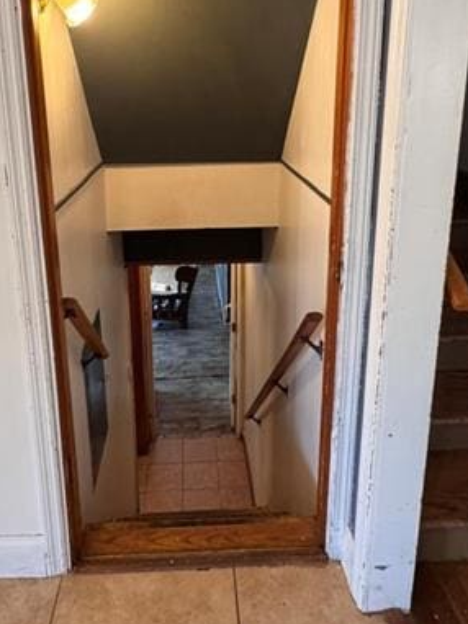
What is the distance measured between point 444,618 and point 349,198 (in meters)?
1.18

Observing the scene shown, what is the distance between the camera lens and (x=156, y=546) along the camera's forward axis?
1900 mm

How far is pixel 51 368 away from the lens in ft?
5.01

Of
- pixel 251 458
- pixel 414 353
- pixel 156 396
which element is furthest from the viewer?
pixel 156 396

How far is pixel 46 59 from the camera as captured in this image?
5.26 feet

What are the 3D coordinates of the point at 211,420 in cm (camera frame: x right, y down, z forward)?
(-26, 109, 630)

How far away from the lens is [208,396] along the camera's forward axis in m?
6.84

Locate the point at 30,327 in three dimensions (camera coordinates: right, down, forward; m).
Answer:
(-0.53, 0.03, 1.45)

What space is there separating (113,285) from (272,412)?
1.23 meters

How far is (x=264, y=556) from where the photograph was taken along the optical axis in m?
1.85

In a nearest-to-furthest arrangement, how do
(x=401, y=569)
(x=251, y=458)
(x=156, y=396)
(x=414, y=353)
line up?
(x=414, y=353) < (x=401, y=569) < (x=251, y=458) < (x=156, y=396)

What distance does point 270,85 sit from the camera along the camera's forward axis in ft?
7.22

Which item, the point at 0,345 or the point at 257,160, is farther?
the point at 257,160

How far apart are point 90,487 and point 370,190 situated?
1894 millimetres

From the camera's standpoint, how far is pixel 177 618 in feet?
5.54

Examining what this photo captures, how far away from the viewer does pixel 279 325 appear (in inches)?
129

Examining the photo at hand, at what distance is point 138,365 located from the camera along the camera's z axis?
503 cm

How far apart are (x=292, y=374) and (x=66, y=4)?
6.43ft

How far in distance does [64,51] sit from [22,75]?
75cm

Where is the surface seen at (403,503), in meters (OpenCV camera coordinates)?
(0.43, 0.47, 1.58)

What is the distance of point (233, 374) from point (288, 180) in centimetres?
370

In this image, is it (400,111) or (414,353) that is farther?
(414,353)

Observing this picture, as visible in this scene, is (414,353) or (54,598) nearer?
(414,353)
